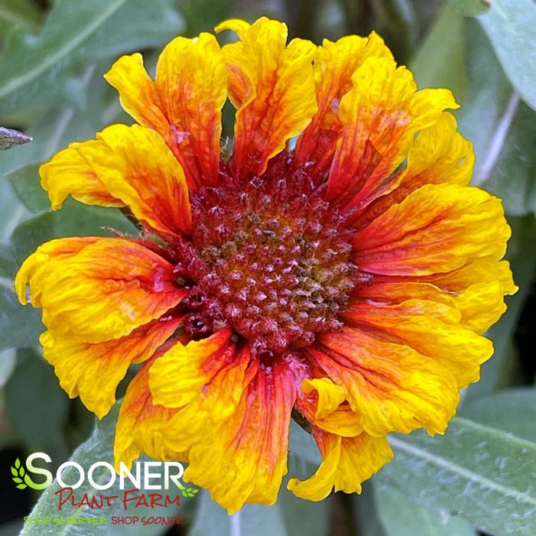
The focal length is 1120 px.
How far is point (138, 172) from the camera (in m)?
0.143
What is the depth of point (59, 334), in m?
0.138
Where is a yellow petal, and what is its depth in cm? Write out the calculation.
Pixel: (180, 102)
Edges: (163, 51), (212, 184)
Size in the image = sqrt((212 - 163)^2 + (184 - 51)^2) = 142 px
True size ≈ 1.9 cm
Depth = focal length * true size / size in the image = 1120 * 1.9 / 142 = 15.0 cm
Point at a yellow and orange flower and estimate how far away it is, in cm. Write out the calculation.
Pixel: (271, 262)
Edges: (115, 453), (413, 79)
Size in the image = sqrt((413 - 115)^2 + (453 - 79)^2) = 478 px
True size ≈ 6.3 cm
Depth = focal length * true size / size in the image = 1120 * 6.3 / 478 = 14.8 cm
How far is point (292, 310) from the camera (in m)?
0.155
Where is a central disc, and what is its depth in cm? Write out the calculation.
Pixel: (273, 259)
Edges: (232, 181), (308, 343)
Size in the image = sqrt((308 - 232)^2 + (343 - 181)^2) = 179 px
True size ≈ 2.5 cm
Depth = focal length * true size / size in the image = 1120 * 2.5 / 179 = 15.6 cm
